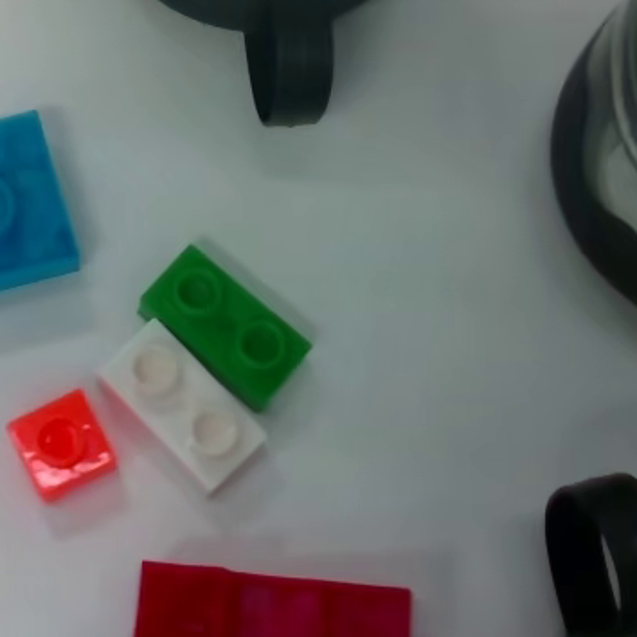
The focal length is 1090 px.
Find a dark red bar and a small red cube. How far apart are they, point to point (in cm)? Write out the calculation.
Dark red bar: at (213, 614), depth ≈ 19.3 cm
Small red cube: at (65, 452), depth ≈ 19.7 cm
Difference across the image ≈ 3.8 cm
Depth difference = 19.7 − 19.3 = 0.4 cm
Straight-line distance = √(difference across the image² + depth difference²) = √(3.8² + 0.4²) = 3.8 cm
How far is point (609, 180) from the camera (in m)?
0.19
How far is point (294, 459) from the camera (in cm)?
20.9
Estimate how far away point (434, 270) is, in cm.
22.2
